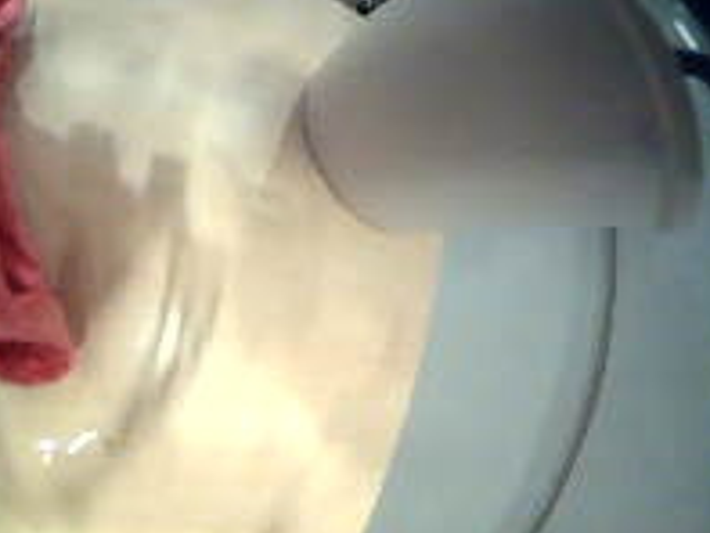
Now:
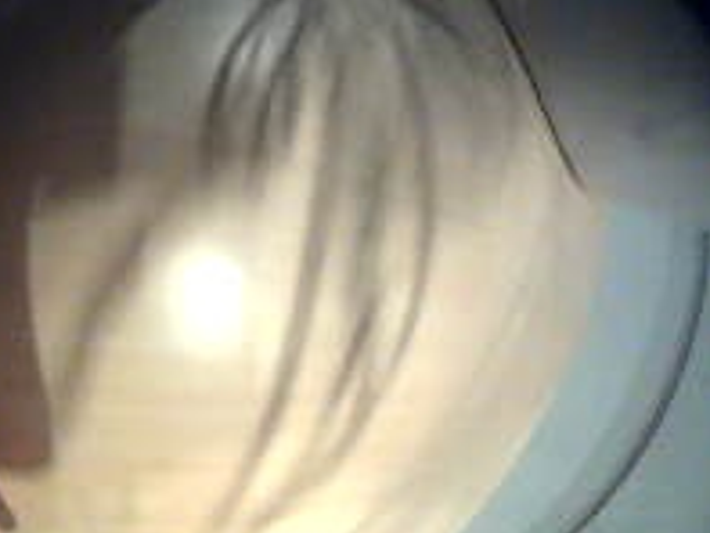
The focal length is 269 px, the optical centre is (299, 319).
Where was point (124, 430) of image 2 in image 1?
[166, 304]
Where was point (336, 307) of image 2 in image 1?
[237, 274]
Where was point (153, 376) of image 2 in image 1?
[181, 285]
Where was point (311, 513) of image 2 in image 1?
[231, 378]
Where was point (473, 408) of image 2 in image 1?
[318, 342]
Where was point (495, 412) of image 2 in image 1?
[340, 353]
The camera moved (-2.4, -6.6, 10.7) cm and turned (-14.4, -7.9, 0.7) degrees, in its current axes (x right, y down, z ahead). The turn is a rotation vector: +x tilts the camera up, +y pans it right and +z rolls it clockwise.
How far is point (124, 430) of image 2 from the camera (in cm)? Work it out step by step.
Match in image 1: (166, 304)
Lens distortion: too large to triangulate
Estimated depth: about 4.3 cm
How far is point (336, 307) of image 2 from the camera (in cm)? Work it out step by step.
Match in image 1: (237, 274)
Lens distortion: small
Corrected for the turn = (237, 274) rotated by (14.4, 7.9, -0.7) degrees = (271, 202)
Disparity in y = 202 - 307 = -105 px
Pixels from centre = 202 - 319 = -117 px
Depth = (focal length * move down - pixels from centre * move ahead) / disparity = (269 * (-6.6) - (-117) * 10.7) / (-105) = (-1775.4 - (-1251.9)) / (-105) = -523.5 / (-105) = 5.0 cm
